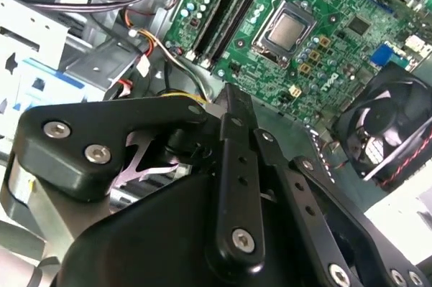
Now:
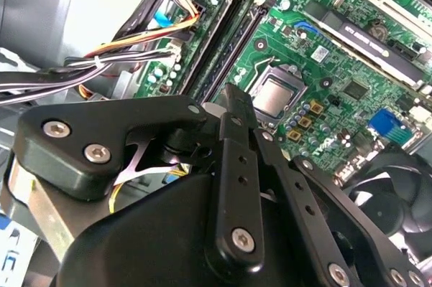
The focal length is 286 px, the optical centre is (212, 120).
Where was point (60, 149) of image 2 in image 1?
on the gripper
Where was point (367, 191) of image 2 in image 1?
[368, 106]
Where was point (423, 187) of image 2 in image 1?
[413, 91]
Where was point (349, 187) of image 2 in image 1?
[352, 109]
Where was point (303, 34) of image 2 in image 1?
out of view
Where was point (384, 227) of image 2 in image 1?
[380, 125]
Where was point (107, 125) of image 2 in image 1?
on the gripper
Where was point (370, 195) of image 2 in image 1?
[371, 108]
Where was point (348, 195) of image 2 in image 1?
[352, 115]
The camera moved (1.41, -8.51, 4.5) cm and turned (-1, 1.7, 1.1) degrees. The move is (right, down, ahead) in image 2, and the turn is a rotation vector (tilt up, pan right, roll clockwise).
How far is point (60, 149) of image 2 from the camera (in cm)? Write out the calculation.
Match in image 1: it moves with the camera, so can't triangulate
Depth by eye ≈ 7.0 cm
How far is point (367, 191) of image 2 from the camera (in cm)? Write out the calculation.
Match in image 1: (368, 106)
Lens distortion: small
Corrected for the turn = (368, 106) rotated by (1, -1.7, -1.1) degrees = (357, 98)
Disparity in y = 98 − 191 = -93 px
Pixels from centre = 98 − 120 = -22 px
Depth = (focal length × move down − pixels from centre × move ahead) / disparity = (286 × (-8.51) − (-22) × 4.5) / (-93) = (-2433.86 − (-99)) / (-93) = -2334.86 / (-93) = 25.1 cm
